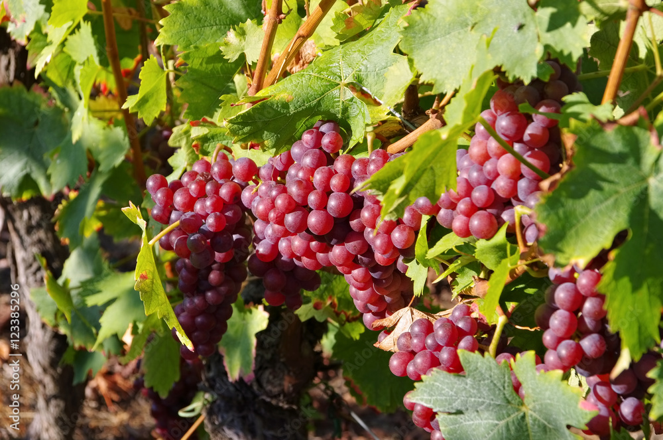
<question>The bunch of red grapes located at x=327, y=224 is how far from the camera? (Unit: cm)</question>
<answer>53.6 cm</answer>
<question>Grasp planning: width of the bunch of red grapes located at x=327, y=224? (Unit: cm)</question>
<answer>11.7 cm</answer>
<question>What is the length of the vine leaf located at x=327, y=90 at its widest or tallest, whichever is longer? (Unit: cm)</question>
<answer>14.7 cm</answer>
